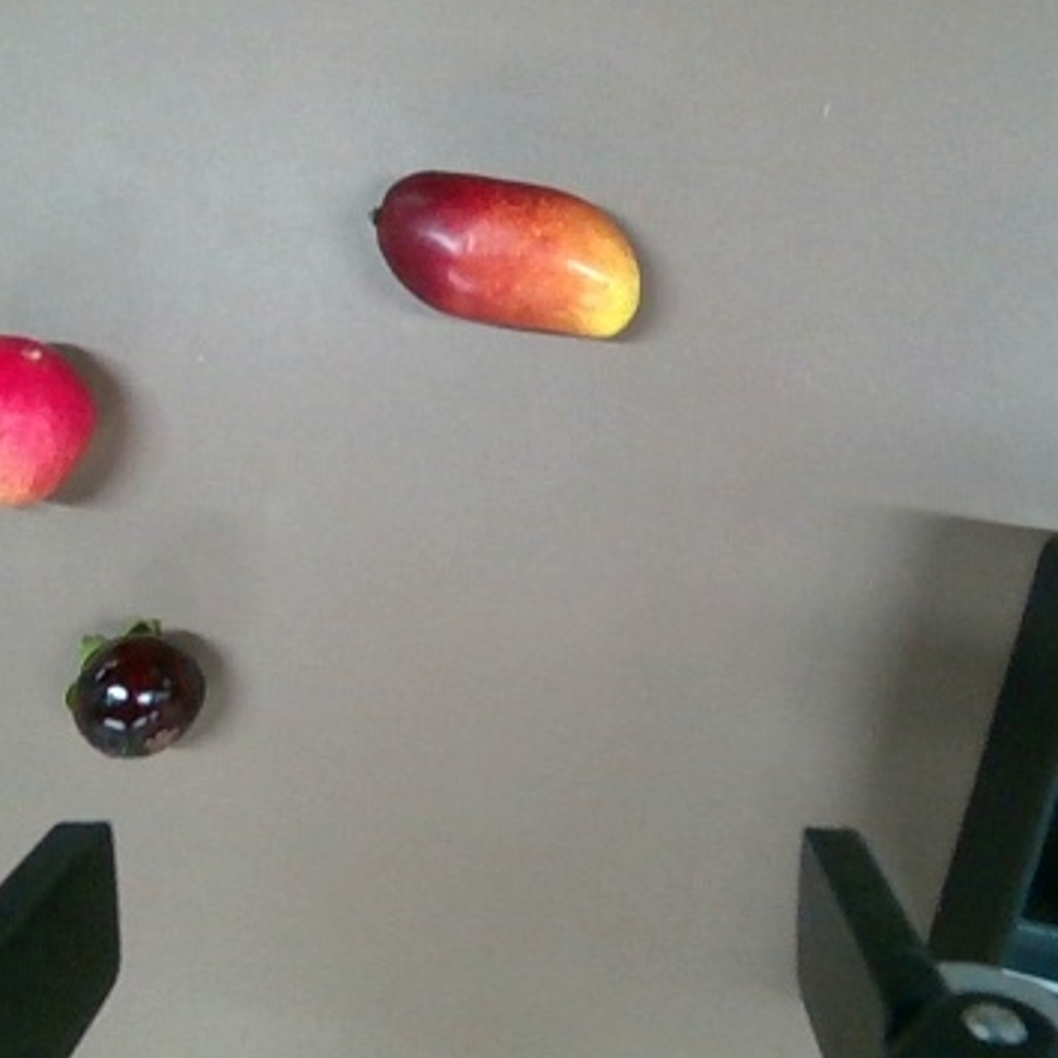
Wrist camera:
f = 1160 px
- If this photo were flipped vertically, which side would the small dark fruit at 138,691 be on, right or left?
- Left.
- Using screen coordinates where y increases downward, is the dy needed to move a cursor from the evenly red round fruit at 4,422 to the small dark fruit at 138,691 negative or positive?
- Positive.
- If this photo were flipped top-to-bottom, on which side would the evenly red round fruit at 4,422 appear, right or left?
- Left.
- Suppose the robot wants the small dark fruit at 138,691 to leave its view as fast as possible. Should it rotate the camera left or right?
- Right.
